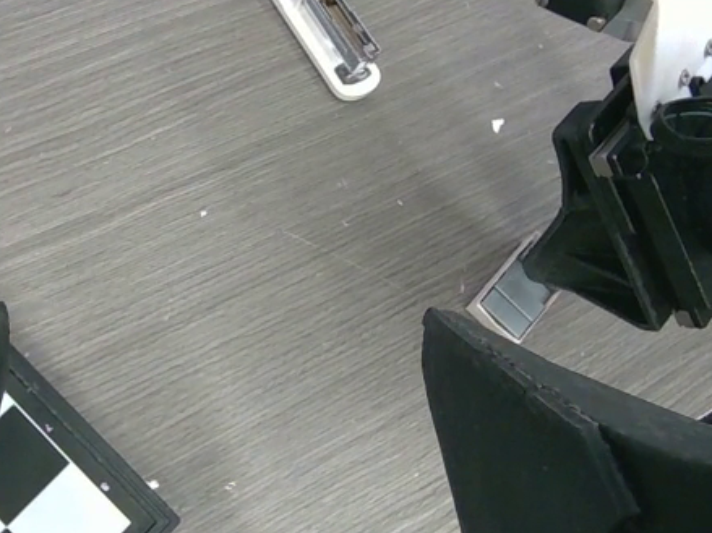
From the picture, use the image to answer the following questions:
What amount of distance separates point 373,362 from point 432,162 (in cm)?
11.9

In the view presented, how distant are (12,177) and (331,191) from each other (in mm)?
167

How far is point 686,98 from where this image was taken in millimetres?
272

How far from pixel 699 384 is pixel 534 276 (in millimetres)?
121

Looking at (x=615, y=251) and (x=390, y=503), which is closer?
(x=615, y=251)

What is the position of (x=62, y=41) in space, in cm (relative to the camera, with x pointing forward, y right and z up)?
(35.4, -15.9, 12.3)

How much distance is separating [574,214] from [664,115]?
0.067 metres

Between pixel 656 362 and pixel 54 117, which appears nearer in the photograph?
pixel 54 117

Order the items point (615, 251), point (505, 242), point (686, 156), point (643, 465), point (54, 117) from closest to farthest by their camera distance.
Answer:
point (643, 465) → point (686, 156) → point (615, 251) → point (54, 117) → point (505, 242)

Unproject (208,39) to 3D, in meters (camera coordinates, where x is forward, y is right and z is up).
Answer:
(0.382, -0.083, 0.128)

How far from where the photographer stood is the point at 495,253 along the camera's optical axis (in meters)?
0.401

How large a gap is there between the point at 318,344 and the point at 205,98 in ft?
0.479

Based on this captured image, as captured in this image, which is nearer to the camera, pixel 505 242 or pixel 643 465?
pixel 643 465

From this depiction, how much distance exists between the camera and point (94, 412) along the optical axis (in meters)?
0.311

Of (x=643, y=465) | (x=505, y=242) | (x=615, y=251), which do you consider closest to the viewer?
(x=643, y=465)

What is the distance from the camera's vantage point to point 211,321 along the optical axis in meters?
0.341

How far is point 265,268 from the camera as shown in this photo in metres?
0.357

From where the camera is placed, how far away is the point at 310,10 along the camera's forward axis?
385mm

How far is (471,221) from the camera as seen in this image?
402mm

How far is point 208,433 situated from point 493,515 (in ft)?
0.761

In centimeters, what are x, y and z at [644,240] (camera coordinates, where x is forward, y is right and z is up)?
(29.0, 10.7, 1.0)

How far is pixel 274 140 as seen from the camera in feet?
1.239

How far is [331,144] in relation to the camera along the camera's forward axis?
0.388 meters
